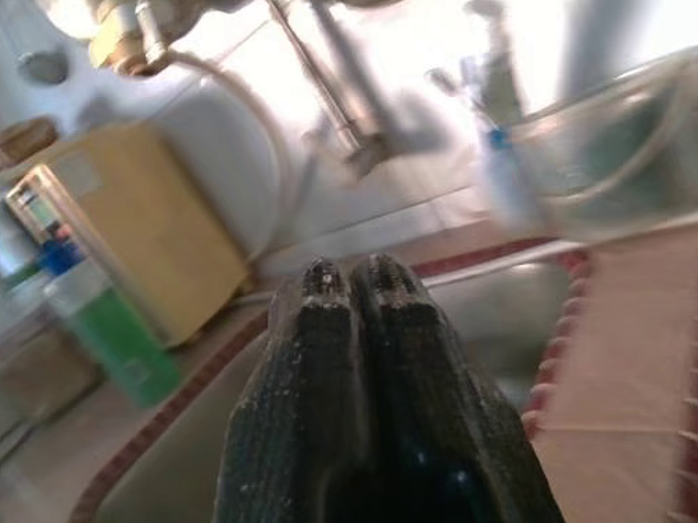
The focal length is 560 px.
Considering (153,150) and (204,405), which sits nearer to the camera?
(204,405)

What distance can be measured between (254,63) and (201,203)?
0.22 meters

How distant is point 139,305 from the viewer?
64.3cm

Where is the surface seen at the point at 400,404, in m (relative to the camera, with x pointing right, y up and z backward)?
(0.006, -0.016, -0.065)

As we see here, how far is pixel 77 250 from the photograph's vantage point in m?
0.59

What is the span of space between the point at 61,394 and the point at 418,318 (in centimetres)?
82.8

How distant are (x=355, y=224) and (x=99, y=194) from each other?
0.30 m

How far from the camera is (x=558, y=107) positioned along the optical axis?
0.43 meters

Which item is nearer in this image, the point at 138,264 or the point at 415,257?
the point at 415,257

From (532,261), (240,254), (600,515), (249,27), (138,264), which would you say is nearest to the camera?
(600,515)

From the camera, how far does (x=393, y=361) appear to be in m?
0.07

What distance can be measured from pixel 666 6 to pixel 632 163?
0.431 ft

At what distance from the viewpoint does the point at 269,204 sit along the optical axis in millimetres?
716

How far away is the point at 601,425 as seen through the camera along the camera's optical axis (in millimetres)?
268

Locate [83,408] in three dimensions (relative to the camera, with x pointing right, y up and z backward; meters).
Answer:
(-0.365, -0.203, -0.749)

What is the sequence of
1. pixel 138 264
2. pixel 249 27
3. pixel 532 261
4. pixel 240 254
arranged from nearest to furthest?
1. pixel 532 261
2. pixel 249 27
3. pixel 138 264
4. pixel 240 254

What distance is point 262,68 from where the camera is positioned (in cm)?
59.6

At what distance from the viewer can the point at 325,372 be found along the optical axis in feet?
0.21

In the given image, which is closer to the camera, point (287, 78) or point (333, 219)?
point (287, 78)

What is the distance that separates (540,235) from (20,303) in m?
0.79

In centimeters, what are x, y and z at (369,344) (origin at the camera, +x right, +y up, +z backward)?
(0.3, -1.1, -7.4)

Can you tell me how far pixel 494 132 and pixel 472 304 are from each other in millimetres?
157

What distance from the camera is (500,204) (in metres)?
0.47
